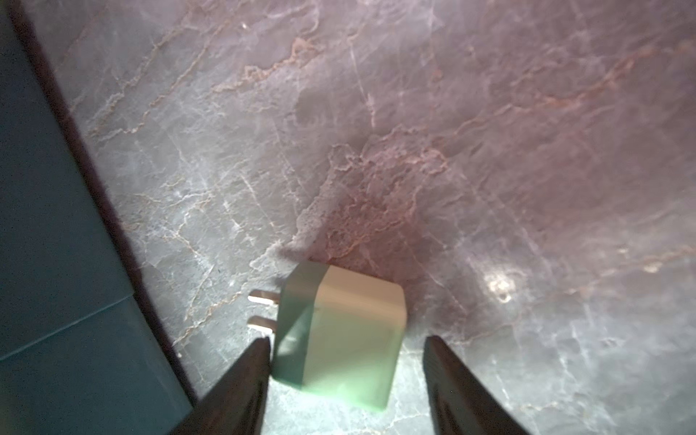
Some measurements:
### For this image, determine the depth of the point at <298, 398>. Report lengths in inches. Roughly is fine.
It's about 5 inches away.

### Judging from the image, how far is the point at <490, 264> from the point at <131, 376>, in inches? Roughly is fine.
Looks like 7 inches.

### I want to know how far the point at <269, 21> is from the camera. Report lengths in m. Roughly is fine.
Roughly 0.10 metres.

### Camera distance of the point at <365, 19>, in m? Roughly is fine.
Approximately 0.09 metres.

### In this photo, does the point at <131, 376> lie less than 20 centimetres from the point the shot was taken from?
yes

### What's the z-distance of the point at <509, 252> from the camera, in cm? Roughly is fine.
It's 10 centimetres away.

